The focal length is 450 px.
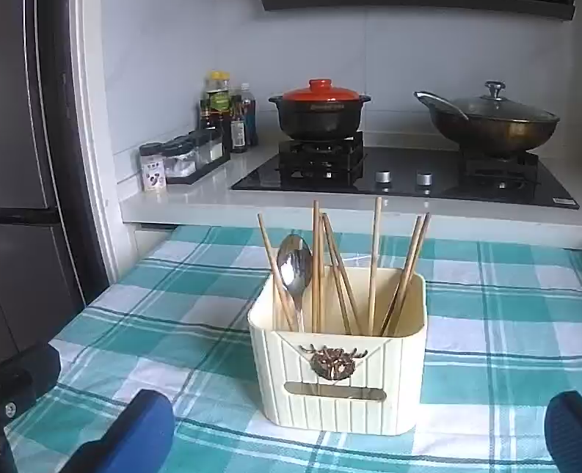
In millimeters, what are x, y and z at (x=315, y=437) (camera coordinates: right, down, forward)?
(21, 202, 423)

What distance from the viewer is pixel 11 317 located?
125.7 cm

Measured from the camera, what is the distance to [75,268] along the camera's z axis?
1.046 meters

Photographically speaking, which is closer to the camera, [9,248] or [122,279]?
[122,279]

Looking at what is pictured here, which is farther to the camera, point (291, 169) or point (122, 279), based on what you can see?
point (291, 169)

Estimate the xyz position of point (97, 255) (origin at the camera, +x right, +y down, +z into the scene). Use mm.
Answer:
(-458, 40, 998)

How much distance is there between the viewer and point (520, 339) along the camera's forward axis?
1.724 feet

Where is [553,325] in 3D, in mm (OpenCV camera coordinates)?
(361, 123, 541)

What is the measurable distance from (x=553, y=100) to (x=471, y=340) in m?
0.967

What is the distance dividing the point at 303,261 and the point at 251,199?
0.474 meters

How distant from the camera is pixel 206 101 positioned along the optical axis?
1.269m

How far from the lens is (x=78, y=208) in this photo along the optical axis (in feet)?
3.162

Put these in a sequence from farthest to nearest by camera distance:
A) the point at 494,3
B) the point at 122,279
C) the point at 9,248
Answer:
the point at 9,248, the point at 494,3, the point at 122,279

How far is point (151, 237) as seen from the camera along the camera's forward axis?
1.029m

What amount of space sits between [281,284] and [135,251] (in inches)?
27.10

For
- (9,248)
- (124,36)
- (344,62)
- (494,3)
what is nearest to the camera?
(124,36)

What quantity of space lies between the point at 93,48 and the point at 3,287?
823mm

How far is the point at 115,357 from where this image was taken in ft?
1.843

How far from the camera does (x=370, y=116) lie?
133.2cm

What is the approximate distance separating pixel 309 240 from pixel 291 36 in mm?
784

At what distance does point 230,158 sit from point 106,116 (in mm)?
435

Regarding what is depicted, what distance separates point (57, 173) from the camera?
0.950 meters

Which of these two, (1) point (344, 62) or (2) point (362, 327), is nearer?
(2) point (362, 327)
